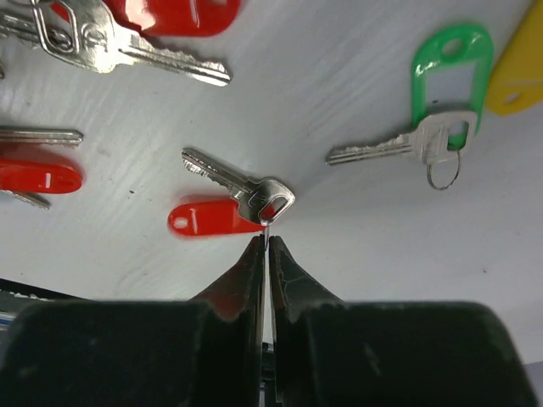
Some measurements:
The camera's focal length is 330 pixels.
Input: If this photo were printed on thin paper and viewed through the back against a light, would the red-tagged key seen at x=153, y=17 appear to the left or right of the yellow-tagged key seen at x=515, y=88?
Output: right
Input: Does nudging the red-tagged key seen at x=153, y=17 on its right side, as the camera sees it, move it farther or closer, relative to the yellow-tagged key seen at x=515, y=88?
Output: farther
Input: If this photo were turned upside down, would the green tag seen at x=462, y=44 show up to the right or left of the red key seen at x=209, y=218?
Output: left
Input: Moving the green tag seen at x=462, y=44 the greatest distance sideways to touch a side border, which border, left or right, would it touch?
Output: left
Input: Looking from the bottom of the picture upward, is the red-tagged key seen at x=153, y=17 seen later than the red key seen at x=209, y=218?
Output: yes
